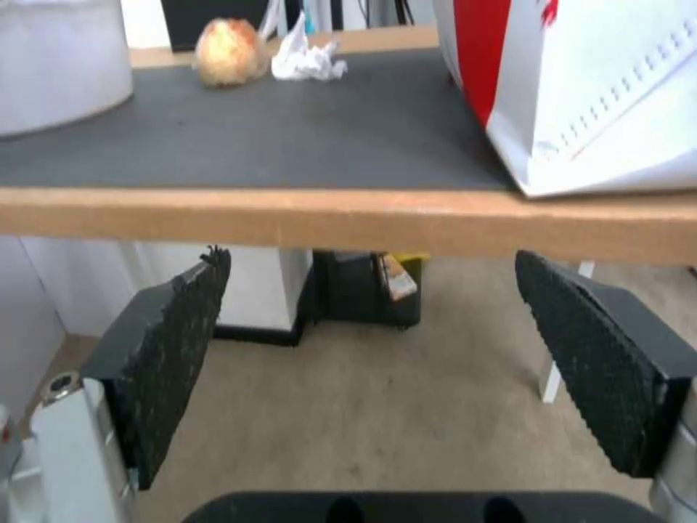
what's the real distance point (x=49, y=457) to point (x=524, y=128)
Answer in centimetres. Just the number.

21.5

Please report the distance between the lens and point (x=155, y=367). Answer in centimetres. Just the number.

8.5

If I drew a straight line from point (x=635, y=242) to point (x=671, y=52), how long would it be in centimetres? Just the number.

6.7

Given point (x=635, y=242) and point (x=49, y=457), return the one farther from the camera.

point (x=635, y=242)

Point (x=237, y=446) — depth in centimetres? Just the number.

99.5

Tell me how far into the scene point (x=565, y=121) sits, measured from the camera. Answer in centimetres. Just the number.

18.1

